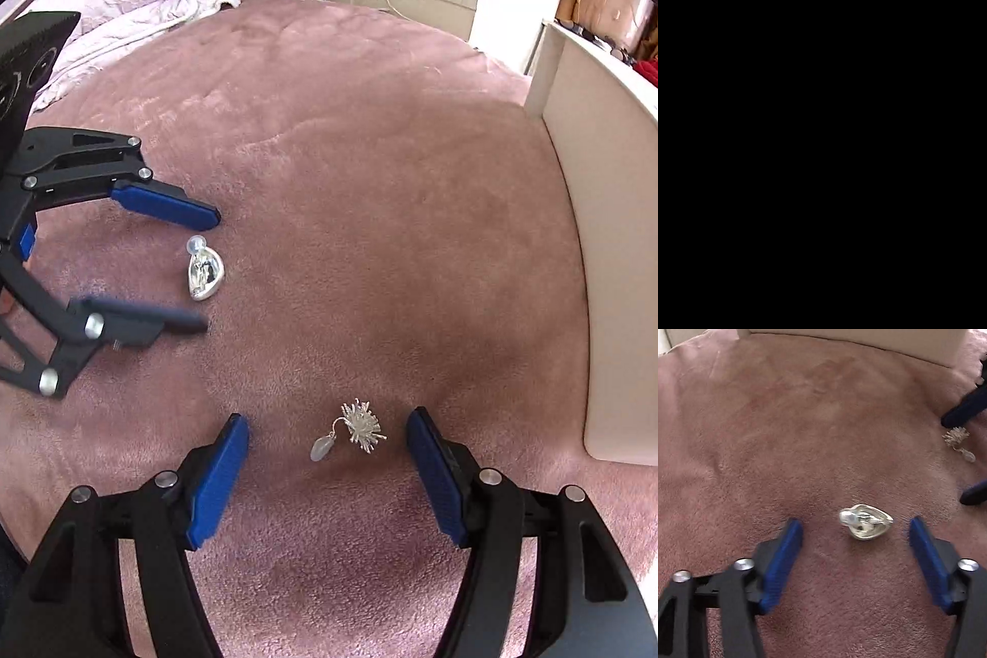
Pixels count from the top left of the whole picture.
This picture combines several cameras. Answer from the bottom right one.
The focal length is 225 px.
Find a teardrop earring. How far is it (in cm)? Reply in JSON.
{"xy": [866, 526], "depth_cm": 11.2}
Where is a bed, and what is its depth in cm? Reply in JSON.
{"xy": [741, 432], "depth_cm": 15.1}
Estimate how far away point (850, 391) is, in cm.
17.7
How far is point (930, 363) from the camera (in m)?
0.21
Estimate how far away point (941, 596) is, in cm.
6.5
